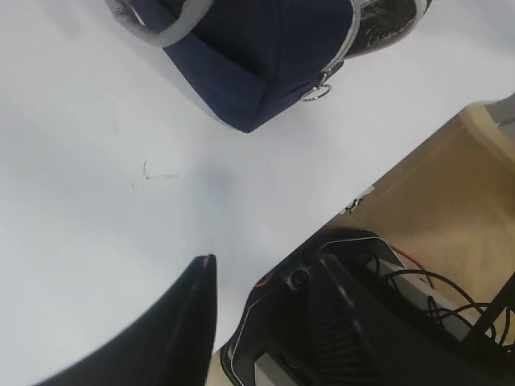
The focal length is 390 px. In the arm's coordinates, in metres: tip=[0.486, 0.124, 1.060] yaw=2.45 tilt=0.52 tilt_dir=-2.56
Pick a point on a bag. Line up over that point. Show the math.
Bag: pixel (258, 56)
Spot straight below the gripper: (213, 245)
Gap right in the picture ≈ 0.018 m
Gap up in the picture ≈ 0.129 m
Picture right, in the arm's axes = (cos(yaw), sin(yaw)) = (cos(2.45), sin(2.45)) = (-0.770, 0.638)
Picture up, in the arm's axes = (-sin(yaw), cos(yaw)) = (-0.638, -0.770)
Move = gap right × picture right + gap up × picture up = 0.018 × (-0.770, 0.638) + 0.129 × (-0.638, -0.770) = (-0.096, -0.088) m
New position = tip + move = (0.486, 0.124) + (-0.096, -0.088) = (0.390, 0.036) m
Distance to move = √((-0.096)² + (-0.088)²) = 0.130 m
Lined up before the move (within 0.02 m)? 0.130 ≥ 0.02, so no
